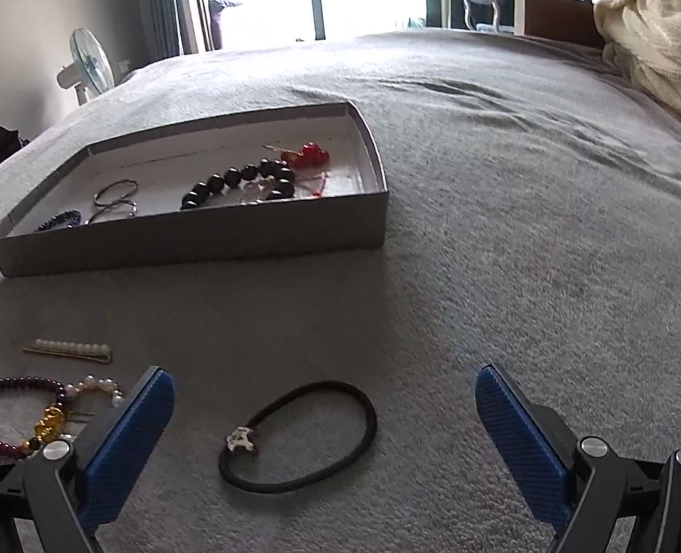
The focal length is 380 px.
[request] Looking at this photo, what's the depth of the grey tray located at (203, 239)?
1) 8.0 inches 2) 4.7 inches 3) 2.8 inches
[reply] 1
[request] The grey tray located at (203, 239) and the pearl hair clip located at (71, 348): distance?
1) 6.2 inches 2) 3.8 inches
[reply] 2
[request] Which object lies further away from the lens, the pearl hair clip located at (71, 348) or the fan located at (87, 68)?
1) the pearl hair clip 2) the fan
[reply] 2
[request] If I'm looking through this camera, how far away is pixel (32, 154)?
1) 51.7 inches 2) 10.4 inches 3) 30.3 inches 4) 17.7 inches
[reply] 4
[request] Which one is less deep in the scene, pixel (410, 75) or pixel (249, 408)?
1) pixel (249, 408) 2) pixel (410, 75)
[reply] 1
